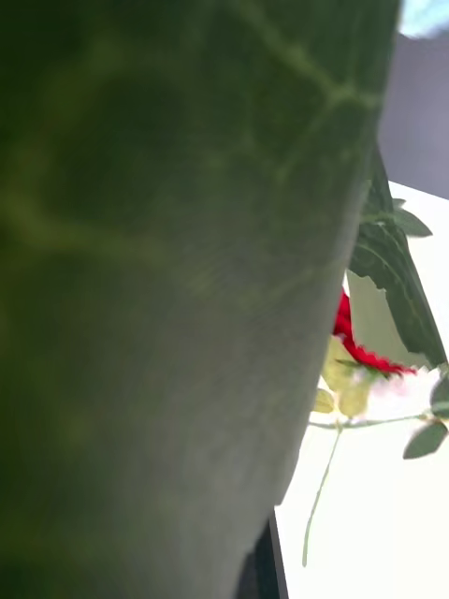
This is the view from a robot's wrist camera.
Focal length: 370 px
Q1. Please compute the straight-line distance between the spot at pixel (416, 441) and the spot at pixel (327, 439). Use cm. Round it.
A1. 10 cm

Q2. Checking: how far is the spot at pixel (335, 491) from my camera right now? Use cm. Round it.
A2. 43 cm

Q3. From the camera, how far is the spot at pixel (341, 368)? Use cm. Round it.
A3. 44 cm

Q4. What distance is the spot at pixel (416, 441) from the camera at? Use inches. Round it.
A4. 16 in

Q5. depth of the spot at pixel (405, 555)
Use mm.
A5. 379 mm

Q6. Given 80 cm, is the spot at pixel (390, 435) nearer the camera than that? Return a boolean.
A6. true

